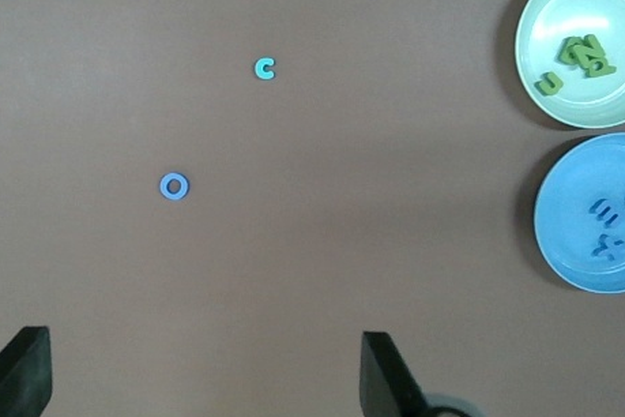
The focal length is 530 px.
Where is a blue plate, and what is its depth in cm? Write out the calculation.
Pixel: (603, 205)
Edge pixels: (602, 136), (602, 292)
Apparent size = 292 - 136 = 156 px
Physical size ~ 19.3 cm
Depth = focal length * physical size / apparent size = 530 * 19.3 / 156 = 65.6 cm
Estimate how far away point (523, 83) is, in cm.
61.3
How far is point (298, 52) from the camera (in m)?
0.623
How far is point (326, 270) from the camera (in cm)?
65.7
